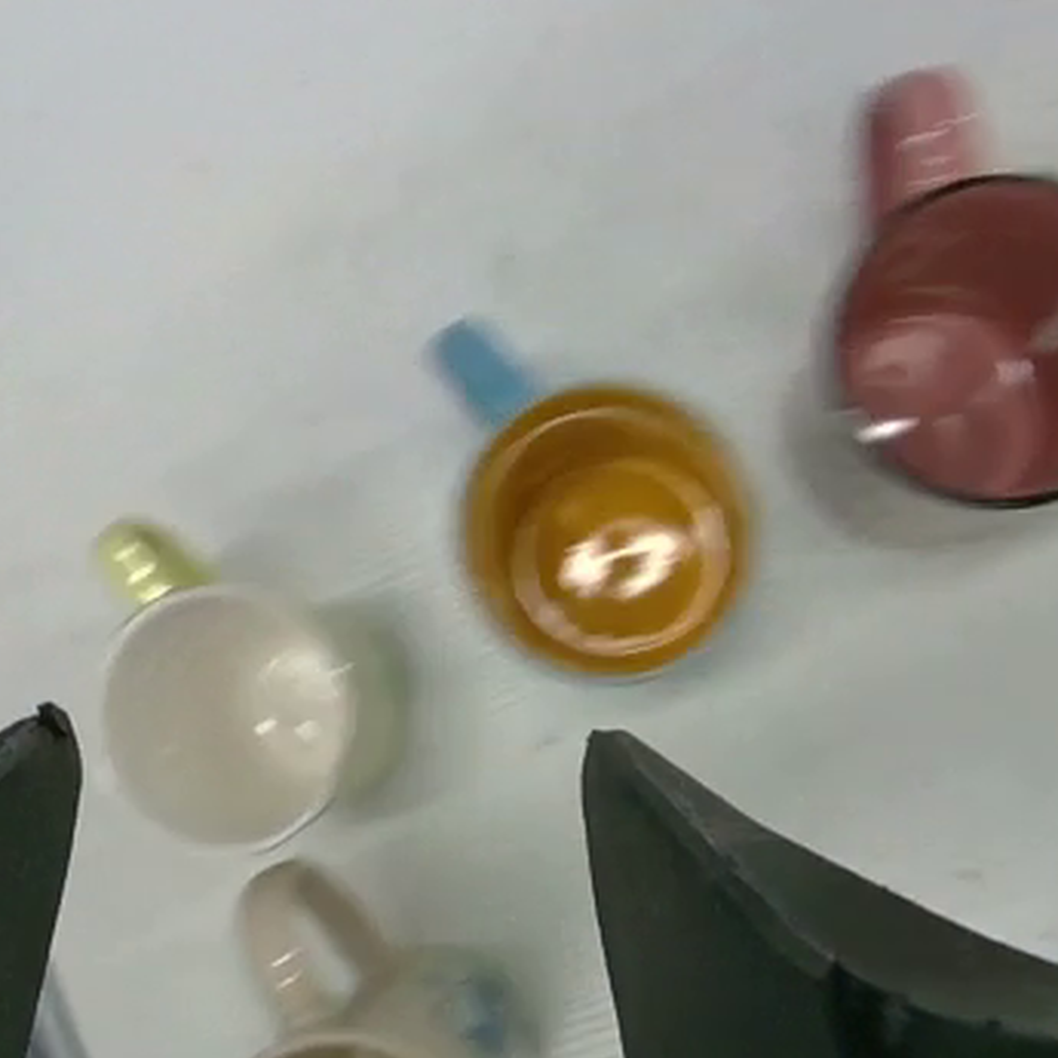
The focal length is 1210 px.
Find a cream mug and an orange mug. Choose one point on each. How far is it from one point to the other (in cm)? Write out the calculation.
Cream mug: pixel (249, 713), depth: about 46.8 cm
Orange mug: pixel (602, 492), depth: about 43.2 cm
Gap in the image plane: about 15.3 cm
Depth gap = 46.8 - 43.2 = 3.6 cm
Distance = sqrt(gap in the image plane^2 + depth gap^2) = sqrt(15.3^2 + 3.6^2) = 15.7 cm
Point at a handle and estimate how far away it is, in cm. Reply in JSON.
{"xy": [473, 360], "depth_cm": 35.7}
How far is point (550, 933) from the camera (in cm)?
44.4
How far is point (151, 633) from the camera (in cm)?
37.3
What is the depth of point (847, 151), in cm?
42.6
